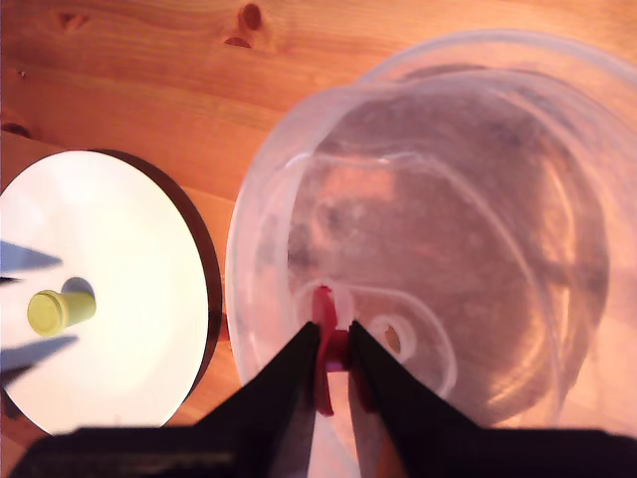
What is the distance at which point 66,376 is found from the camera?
0.331 metres

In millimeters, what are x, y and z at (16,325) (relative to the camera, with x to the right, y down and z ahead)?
(-233, 65, 344)

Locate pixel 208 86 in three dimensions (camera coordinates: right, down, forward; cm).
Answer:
(-7.5, -9.9, 29.3)

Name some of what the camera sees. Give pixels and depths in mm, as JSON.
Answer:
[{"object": "green coffee capsule", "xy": [52, 311], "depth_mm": 288}, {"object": "white plate", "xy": [128, 288], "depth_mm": 309}, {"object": "plastic dome", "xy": [447, 228], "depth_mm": 247}]

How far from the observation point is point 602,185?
22.9 centimetres

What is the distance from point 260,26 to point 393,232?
0.151 metres

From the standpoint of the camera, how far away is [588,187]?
0.232 m

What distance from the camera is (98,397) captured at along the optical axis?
1.052 feet

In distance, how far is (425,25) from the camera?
0.816 ft

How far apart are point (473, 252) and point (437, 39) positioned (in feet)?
0.385

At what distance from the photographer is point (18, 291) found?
0.341m

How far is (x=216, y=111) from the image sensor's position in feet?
0.957

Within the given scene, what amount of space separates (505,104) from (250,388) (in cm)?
21.1

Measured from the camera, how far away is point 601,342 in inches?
8.96

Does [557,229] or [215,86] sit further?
[215,86]

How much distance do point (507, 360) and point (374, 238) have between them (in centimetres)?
9.6

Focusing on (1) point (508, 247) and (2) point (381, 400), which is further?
(1) point (508, 247)

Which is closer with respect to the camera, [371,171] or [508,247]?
[508,247]
